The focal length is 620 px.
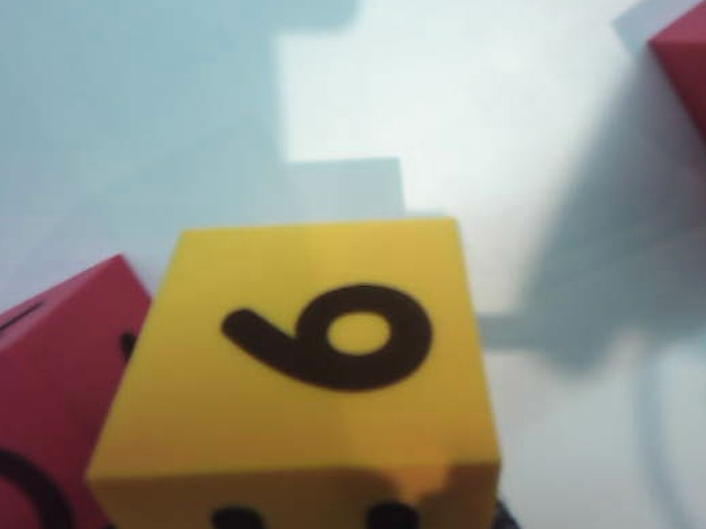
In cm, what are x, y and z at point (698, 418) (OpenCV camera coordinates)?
(9.9, 4.4, 17.5)

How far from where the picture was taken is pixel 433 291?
0.097 meters

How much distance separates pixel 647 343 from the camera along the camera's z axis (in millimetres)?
168

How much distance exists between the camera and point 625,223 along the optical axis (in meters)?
0.156

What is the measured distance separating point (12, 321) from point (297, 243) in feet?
0.249

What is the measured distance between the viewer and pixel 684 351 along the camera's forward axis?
168 mm

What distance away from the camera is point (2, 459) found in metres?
0.126

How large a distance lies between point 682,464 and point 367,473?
0.477ft

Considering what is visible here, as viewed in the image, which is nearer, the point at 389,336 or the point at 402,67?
the point at 389,336

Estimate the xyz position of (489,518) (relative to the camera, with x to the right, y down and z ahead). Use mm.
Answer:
(18, 33, 81)

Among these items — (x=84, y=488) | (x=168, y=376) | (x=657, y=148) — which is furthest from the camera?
(x=657, y=148)

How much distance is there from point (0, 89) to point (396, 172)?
9.7 centimetres

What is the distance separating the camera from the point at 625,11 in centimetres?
13.9

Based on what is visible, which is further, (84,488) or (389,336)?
(84,488)

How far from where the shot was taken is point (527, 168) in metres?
0.153

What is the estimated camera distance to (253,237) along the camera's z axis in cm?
11.3

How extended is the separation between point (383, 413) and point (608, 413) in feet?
0.392

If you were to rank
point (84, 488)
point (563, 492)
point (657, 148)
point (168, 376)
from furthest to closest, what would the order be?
point (563, 492), point (657, 148), point (84, 488), point (168, 376)

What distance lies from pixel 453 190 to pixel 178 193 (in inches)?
2.74

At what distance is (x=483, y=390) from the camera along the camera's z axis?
0.271ft

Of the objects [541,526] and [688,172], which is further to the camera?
[541,526]

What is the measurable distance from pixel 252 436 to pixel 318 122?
0.298 feet

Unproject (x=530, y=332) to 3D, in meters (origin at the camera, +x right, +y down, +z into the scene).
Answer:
(0.048, 0.019, 0.168)
